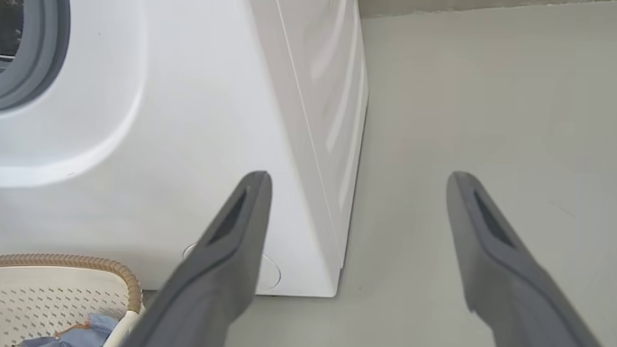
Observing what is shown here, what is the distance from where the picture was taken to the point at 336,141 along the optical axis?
497 millimetres

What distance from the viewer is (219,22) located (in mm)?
274

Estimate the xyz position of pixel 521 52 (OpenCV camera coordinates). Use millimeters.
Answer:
(394, -222, 787)

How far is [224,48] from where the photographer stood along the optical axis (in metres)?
0.29

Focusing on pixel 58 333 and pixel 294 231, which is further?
pixel 58 333

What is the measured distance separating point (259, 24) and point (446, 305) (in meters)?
0.37

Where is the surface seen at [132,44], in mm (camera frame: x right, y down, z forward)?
(-124, -91, 316)

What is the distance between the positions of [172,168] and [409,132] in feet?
1.36

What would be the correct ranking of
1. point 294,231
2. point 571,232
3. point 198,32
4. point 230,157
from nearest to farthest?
point 198,32, point 230,157, point 294,231, point 571,232

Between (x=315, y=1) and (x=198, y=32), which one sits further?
(x=315, y=1)

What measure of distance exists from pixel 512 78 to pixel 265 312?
548mm

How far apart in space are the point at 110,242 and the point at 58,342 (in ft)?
0.34

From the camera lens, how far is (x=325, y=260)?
0.46m

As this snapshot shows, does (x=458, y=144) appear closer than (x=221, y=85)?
No

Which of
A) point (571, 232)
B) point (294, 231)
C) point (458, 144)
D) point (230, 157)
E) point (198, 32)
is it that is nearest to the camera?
point (198, 32)

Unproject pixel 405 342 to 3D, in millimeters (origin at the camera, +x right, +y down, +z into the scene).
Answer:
(100, 171, 480)

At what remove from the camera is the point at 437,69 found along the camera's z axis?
0.80 meters

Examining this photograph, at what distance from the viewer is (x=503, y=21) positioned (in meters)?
0.88

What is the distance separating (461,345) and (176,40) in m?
0.39

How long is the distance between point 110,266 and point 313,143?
0.23 m

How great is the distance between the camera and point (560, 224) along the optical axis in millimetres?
529

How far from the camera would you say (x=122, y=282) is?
476 mm

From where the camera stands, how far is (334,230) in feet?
1.60
